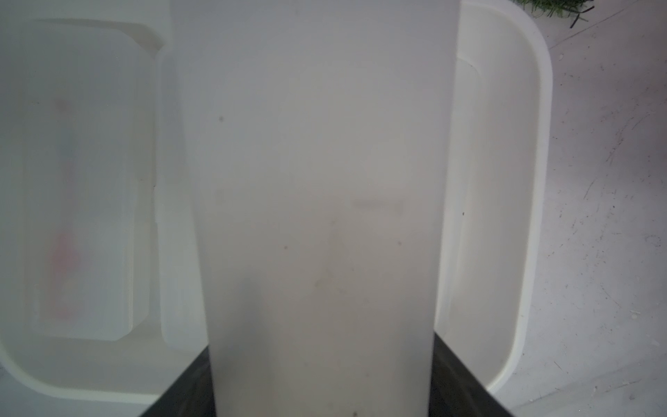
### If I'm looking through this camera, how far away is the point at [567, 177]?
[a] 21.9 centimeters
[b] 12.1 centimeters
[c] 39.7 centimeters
[a] 21.9 centimeters

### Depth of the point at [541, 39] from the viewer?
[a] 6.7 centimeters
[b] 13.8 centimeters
[b] 13.8 centimeters

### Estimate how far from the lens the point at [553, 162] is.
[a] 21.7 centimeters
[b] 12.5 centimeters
[a] 21.7 centimeters

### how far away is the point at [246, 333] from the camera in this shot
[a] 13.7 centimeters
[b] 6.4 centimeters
[b] 6.4 centimeters

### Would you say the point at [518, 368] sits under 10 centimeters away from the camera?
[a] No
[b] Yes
[a] No

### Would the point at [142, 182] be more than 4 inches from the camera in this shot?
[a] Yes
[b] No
[a] Yes

